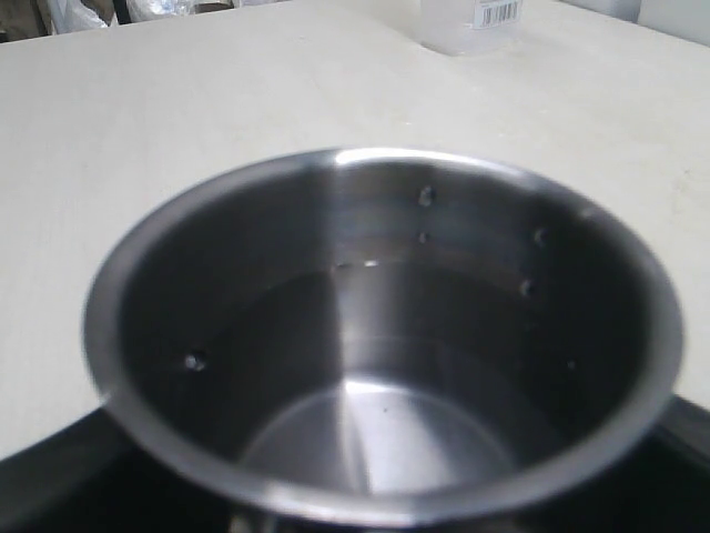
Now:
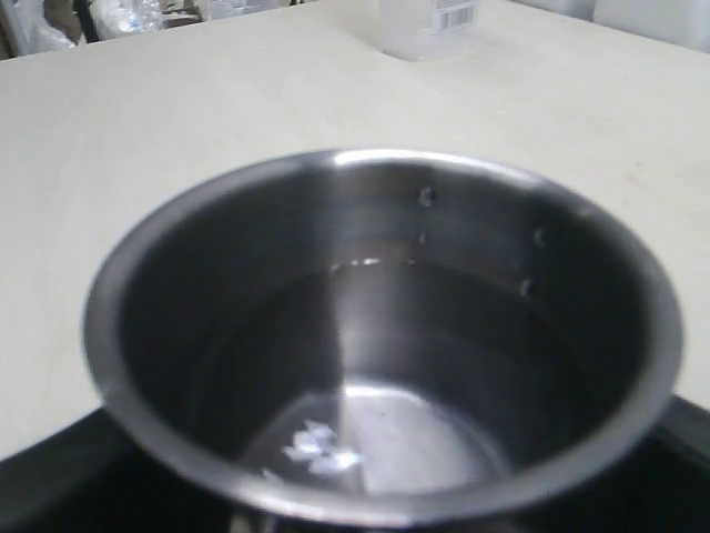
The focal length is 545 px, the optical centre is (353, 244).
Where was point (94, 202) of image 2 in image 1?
[129, 183]
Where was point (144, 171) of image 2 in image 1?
[179, 154]
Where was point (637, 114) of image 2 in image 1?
[685, 121]
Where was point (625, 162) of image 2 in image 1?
[672, 169]
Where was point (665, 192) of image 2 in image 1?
out of view
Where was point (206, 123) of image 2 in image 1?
[241, 109]
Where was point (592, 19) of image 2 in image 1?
[636, 20]
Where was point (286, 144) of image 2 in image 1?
[322, 134]
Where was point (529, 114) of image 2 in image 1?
[572, 115]
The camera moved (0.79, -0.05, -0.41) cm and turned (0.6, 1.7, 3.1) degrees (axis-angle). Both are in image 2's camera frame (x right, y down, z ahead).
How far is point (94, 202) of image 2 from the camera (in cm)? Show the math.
Same point in image 1: (129, 183)
Lens distortion: small
Without the rotation = (129, 183) rotated by (-0.6, -1.7, -3.1) degrees = (107, 201)
Shift in x = 107 - 94 = 13 px
Pixels from centre = 107 - 353 = -246 px
Depth = (focal length * move right - pixels from centre * move ahead) / shift = (545 * 0.79 - (-246) * (-0.41)) / 13 = (430.55 - 100.86) / 13 = 329.69 / 13 = 25.4 cm
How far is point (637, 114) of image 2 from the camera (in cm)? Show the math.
Same point in image 1: (685, 121)
Lens distortion: small
Without the rotation = (685, 121) rotated by (-0.6, -1.7, -3.1) degrees = (656, 112)
Shift in x = 656 - 637 = 19 px
Pixels from centre = 656 - 353 = 303 px
Depth = (focal length * move right - pixels from centre * move ahead) / shift = (545 * 0.79 - 303 * (-0.41)) / 19 = (430.55 - (-124.23)) / 19 = 554.78 / 19 = 29.2 cm
